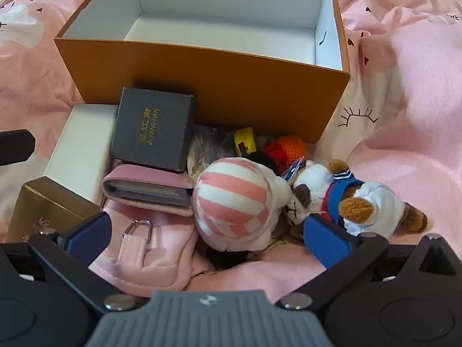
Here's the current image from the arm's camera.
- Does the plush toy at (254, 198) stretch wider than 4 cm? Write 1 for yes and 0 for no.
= 1
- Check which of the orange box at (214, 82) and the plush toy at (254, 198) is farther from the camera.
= orange box
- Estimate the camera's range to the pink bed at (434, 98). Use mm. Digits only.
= 240
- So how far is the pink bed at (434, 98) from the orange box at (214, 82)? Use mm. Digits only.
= 229
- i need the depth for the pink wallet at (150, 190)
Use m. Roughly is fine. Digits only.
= 0.22
